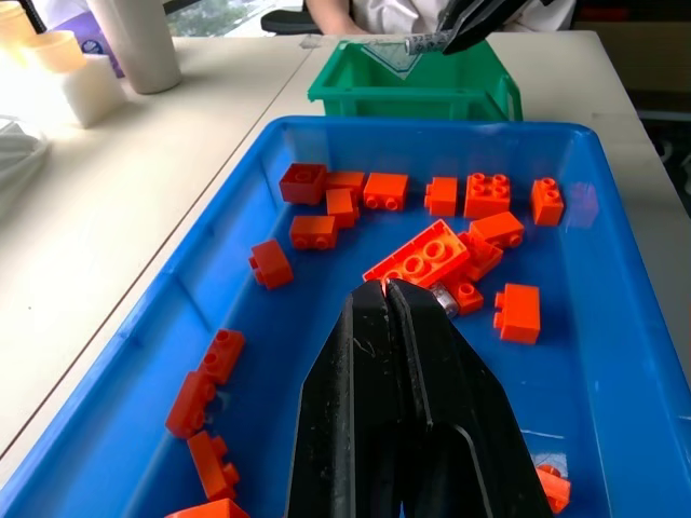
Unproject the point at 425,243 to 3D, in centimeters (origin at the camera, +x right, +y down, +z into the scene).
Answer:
(5.0, -1.1, 26.2)

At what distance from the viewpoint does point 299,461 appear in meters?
0.055

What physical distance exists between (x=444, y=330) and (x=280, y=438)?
0.538 feet

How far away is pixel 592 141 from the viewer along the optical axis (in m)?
0.265

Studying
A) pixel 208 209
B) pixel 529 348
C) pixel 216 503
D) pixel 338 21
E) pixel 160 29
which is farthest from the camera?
pixel 338 21

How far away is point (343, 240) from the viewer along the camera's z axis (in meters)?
0.307

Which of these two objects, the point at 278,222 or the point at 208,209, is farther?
the point at 278,222

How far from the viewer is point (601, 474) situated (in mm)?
181

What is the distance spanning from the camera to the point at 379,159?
326 millimetres

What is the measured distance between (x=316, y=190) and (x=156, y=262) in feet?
0.422

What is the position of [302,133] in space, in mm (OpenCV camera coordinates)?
(-33, -99, 329)

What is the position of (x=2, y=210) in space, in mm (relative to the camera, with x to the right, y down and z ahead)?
(-316, -47, 388)

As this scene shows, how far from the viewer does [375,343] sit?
69 mm

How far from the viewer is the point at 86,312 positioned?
11.17 inches

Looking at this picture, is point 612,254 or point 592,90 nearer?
point 612,254

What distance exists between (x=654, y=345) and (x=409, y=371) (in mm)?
146

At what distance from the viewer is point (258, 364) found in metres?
0.241

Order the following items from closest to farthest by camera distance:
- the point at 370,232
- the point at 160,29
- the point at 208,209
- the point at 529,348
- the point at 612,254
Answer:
1. the point at 612,254
2. the point at 529,348
3. the point at 208,209
4. the point at 370,232
5. the point at 160,29

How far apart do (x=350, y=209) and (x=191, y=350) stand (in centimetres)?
14.5

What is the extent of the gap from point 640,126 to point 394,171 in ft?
0.836

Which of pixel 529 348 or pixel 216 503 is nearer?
pixel 216 503

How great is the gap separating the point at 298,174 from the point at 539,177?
176 mm

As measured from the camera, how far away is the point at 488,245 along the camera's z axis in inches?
10.36
